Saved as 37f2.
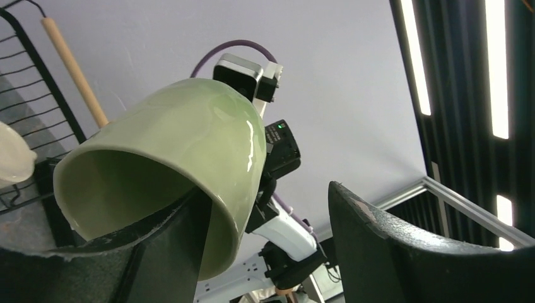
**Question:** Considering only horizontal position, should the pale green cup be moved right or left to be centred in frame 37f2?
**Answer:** right

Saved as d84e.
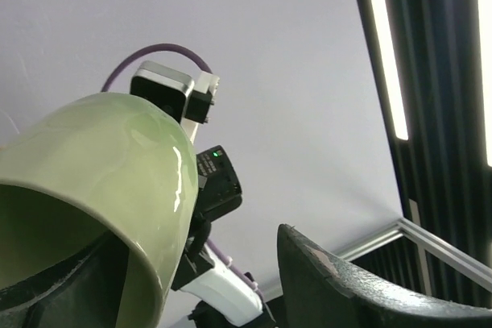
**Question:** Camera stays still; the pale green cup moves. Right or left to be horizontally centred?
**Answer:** right

